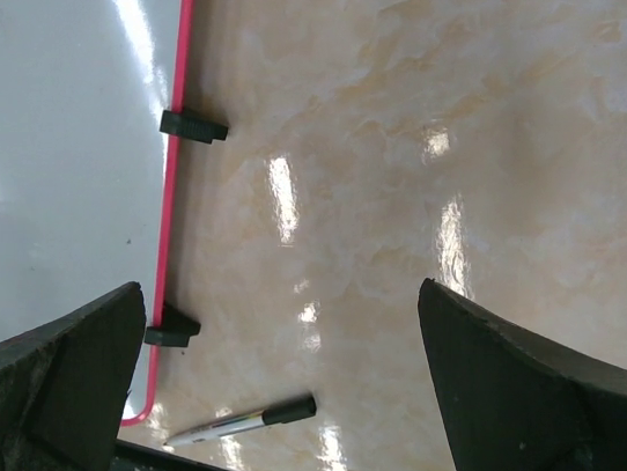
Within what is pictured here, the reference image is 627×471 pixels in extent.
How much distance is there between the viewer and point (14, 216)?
0.274 metres

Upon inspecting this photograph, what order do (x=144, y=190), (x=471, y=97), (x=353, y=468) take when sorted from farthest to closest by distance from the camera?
(x=353, y=468)
(x=144, y=190)
(x=471, y=97)

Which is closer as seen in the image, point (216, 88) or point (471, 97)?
point (471, 97)

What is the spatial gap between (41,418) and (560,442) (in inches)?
3.60

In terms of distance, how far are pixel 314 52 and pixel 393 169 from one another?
77 millimetres

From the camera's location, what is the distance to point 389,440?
0.284m

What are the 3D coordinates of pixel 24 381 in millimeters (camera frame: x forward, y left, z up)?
(79, 52, -26)

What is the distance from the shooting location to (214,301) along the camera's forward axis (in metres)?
0.324

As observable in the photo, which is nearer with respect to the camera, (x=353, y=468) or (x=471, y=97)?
(x=471, y=97)

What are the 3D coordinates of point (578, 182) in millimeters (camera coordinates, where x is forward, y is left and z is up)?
(205, -118, 24)

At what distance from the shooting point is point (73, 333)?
9.7 centimetres

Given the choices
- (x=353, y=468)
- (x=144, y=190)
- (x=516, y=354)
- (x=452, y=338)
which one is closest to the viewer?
(x=516, y=354)

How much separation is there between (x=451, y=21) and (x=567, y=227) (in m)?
0.110

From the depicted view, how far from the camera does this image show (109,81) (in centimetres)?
25.0

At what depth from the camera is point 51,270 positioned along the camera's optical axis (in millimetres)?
290

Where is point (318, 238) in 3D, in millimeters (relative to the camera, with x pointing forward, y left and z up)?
(273, -3, -2)

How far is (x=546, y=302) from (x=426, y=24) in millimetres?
146

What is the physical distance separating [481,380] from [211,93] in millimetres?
240

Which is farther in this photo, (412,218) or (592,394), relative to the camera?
(412,218)

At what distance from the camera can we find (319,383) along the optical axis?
29.9 cm

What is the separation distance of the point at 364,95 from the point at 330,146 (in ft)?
0.110

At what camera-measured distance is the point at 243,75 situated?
0.269m

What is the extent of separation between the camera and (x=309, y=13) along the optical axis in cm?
24.2
